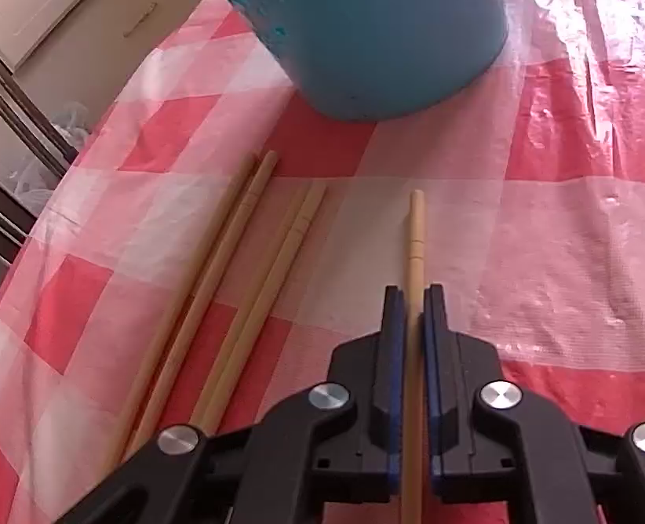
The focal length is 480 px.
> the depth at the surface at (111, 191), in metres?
It's about 0.258 m away.
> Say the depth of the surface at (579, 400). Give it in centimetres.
Its depth is about 9.9 cm.
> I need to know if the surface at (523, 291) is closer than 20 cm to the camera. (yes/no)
Yes.
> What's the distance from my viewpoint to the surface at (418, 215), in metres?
Depth: 0.148 m.
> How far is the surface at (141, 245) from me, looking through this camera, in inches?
That's 8.5 in.
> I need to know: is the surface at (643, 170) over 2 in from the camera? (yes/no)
Yes.
